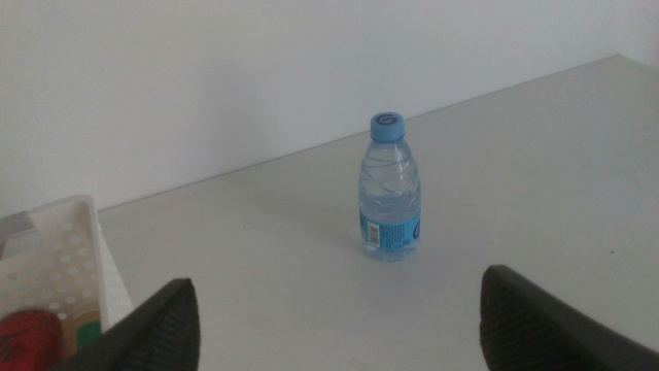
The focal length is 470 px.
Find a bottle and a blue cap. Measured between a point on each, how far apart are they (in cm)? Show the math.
Bottle: at (389, 183), depth ≈ 44.5 cm
Blue cap: at (387, 122), depth ≈ 42.8 cm
Gap across the image ≈ 5.7 cm
Depth gap = 44.5 − 42.8 = 1.7 cm
Straight-line distance = √(gap across the image² + depth gap²) = √(5.7² + 1.7²) = 5.9 cm
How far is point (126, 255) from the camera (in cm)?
55.8
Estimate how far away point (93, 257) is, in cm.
44.5
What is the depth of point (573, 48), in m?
0.783
